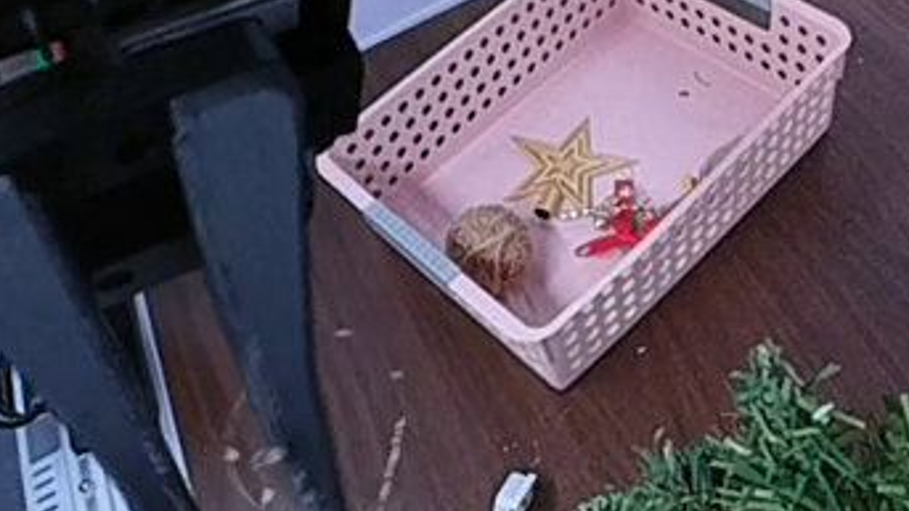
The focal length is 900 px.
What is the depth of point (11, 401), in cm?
65.2
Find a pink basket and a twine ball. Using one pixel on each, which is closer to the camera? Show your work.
Pink basket: pixel (703, 72), depth ≈ 60.6 cm
Twine ball: pixel (491, 244), depth ≈ 52.6 cm
Comparison: 52.6 < 60.6
Closer to the camera: twine ball
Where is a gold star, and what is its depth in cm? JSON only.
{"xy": [568, 168], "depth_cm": 59.8}
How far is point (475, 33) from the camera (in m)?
0.584
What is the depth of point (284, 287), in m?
0.131
